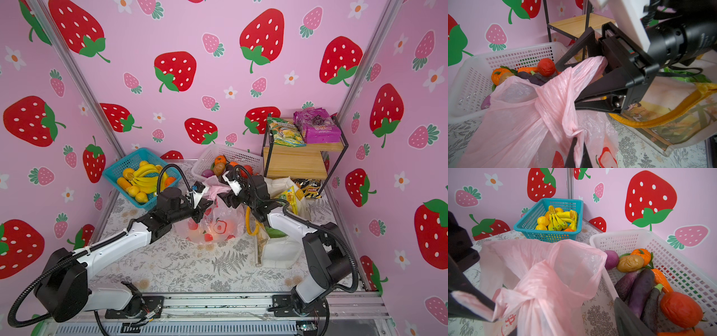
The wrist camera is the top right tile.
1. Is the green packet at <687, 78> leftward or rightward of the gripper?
right
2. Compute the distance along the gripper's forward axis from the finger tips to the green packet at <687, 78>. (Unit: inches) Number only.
6.2
